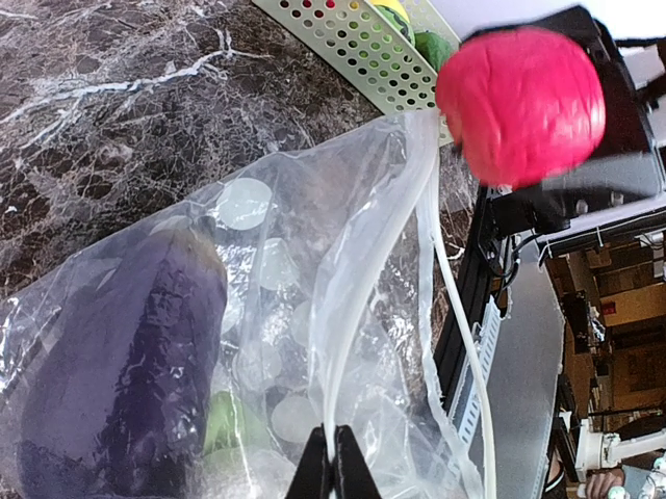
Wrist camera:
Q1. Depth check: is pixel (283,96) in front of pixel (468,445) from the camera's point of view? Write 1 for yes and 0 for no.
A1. 1

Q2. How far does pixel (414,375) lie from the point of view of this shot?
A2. Somewhere near 30 cm.

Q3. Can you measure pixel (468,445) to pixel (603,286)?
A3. Straight line: 508 cm.

